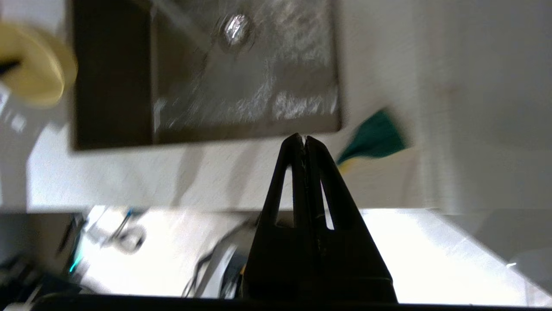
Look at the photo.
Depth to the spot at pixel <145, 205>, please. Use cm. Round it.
About 46 cm.

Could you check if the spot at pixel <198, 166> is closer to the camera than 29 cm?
Nope.

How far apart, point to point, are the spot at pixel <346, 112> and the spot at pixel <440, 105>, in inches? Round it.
About 4 in.

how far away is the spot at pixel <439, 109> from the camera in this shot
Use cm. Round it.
About 31 cm.

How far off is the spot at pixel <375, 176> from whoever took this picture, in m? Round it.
About 0.35 m.

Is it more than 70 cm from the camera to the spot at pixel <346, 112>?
Nope.

